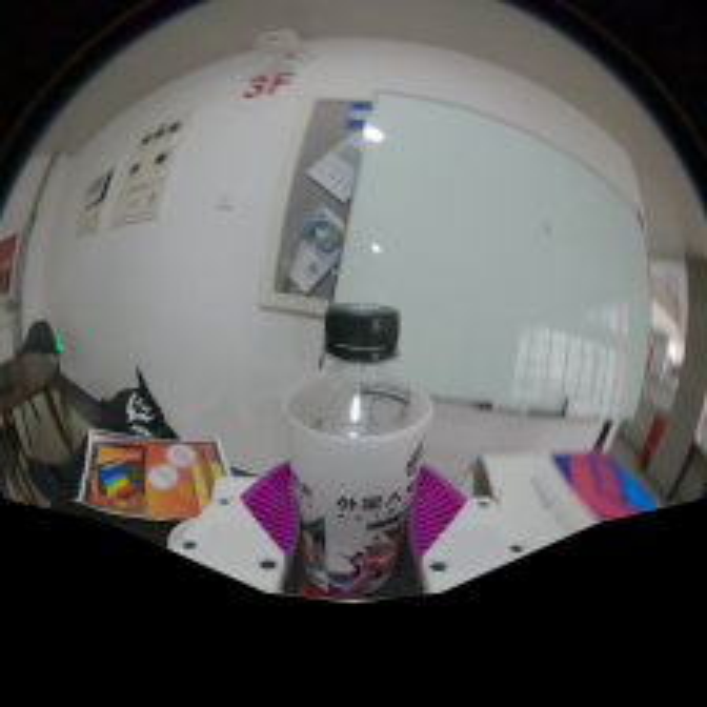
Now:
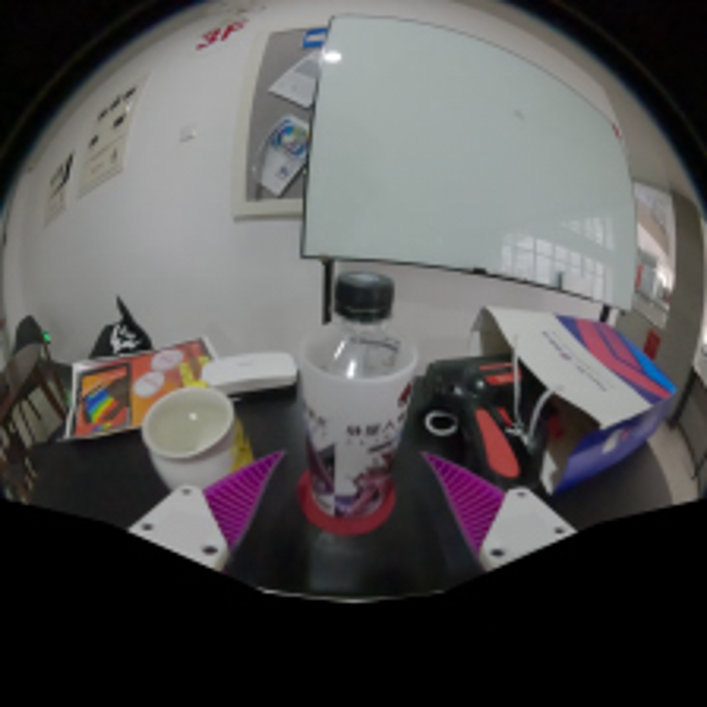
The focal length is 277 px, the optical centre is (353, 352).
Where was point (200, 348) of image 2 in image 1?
[213, 453]
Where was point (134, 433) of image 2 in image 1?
[147, 524]
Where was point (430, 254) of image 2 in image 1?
[441, 386]
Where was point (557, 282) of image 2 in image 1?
[562, 405]
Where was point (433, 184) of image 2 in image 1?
[453, 316]
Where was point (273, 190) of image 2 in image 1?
[300, 287]
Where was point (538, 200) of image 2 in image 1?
[553, 327]
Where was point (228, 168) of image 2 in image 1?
[260, 253]
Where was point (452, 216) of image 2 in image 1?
[467, 349]
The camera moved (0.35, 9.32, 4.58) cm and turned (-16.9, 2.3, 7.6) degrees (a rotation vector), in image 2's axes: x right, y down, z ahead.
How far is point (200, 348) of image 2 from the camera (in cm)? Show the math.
Same point in image 1: (213, 453)
Lens distortion: too large to triangulate
Estimated depth ~ 42.4 cm
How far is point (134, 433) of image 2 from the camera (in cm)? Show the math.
Same point in image 1: (147, 524)
Lens distortion: too large to triangulate
Estimated depth ~ 24.6 cm
